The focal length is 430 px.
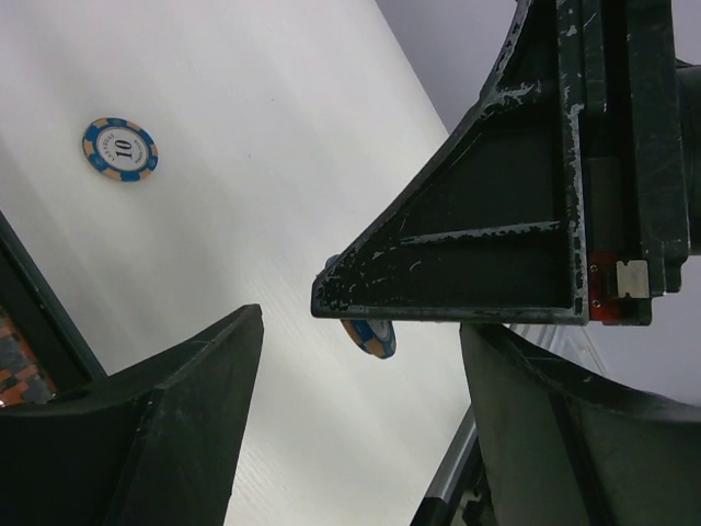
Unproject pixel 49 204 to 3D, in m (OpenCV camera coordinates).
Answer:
(-0.160, -0.031, 0.221)

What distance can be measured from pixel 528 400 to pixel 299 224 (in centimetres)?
26.3

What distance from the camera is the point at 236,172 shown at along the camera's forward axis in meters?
0.305

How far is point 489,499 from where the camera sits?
381mm

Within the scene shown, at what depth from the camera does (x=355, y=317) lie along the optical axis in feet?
0.450

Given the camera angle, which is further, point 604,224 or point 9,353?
point 9,353

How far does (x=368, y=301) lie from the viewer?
0.444 ft

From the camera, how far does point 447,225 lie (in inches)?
5.06

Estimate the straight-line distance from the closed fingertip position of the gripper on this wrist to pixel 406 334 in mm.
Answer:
242

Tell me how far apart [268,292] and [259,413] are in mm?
80

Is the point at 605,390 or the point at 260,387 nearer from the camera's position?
the point at 605,390

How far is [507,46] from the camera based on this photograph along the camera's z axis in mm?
124

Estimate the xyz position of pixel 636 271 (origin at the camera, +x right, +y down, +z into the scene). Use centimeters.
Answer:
(6.7, 0.2, 10.1)

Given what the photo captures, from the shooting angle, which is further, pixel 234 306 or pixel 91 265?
pixel 234 306

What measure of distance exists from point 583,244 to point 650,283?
17 mm

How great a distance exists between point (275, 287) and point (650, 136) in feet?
0.793

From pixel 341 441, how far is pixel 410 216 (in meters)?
0.224

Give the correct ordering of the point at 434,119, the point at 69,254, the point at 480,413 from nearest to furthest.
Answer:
the point at 480,413
the point at 69,254
the point at 434,119

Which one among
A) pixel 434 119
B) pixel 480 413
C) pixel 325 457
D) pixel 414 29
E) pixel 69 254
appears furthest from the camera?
pixel 414 29

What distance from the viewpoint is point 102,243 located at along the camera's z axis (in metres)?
0.234

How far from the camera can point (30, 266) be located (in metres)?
0.169

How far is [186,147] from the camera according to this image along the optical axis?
11.16 inches

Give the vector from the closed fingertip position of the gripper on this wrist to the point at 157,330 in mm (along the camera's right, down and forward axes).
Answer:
(-114, 19, 92)

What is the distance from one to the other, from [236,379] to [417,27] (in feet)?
1.838

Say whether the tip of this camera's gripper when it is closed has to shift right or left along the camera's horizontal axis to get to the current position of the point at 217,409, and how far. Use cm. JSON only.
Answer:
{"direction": "left", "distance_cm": 3.5}

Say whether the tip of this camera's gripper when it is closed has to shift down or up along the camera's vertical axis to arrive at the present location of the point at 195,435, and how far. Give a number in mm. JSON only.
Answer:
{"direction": "down", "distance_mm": 18}

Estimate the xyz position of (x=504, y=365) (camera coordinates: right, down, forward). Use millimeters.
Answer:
(36, 25, 103)
